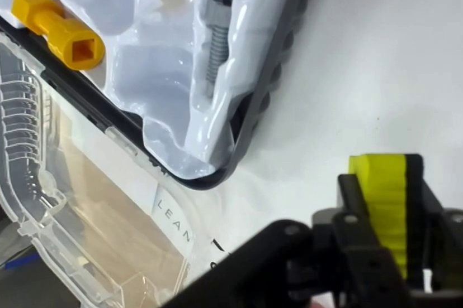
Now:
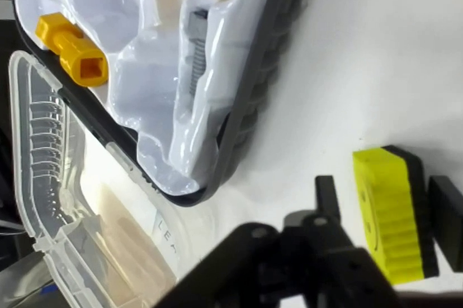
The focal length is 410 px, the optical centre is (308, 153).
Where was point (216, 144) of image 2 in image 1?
[230, 128]
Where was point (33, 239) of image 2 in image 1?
[17, 224]
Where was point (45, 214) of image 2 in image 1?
[26, 198]
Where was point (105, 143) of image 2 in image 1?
[104, 128]
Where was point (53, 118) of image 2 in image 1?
[27, 98]
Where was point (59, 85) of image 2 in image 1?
[41, 67]
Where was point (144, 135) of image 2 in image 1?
[150, 120]
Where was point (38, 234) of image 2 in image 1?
[21, 219]
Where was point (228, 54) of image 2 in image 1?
[251, 41]
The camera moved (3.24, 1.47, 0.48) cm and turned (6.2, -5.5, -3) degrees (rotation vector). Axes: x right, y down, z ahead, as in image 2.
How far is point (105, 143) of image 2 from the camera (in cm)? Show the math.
Same point in image 1: (104, 128)
Lens distortion: small
Without the rotation = (104, 128) rotated by (-6.2, 5.5, 3) degrees = (152, 163)
Shift in x = 152 - 105 = 47 px
Pixels from centre = 152 - 308 = -156 px
Depth = (focal length · move right - pixels from centre · move ahead) / shift = (410 · 3.24 - (-156) · 0.48) / 47 = (1328.4 - (-74.88)) / 47 = 1403.28 / 47 = 29.9 cm
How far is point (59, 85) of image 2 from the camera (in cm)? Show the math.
Same point in image 1: (41, 67)
Lens distortion: small
Without the rotation = (41, 67) rotated by (-6.2, 5.5, 3) degrees = (101, 104)
Shift in x = 101 - 59 = 42 px
Pixels from centre = 101 - 308 = -207 px
Depth = (focal length · move right - pixels from centre · move ahead) / shift = (410 · 3.24 - (-207) · 0.48) / 42 = (1328.4 - (-99.36)) / 42 = 1427.76 / 42 = 34.0 cm
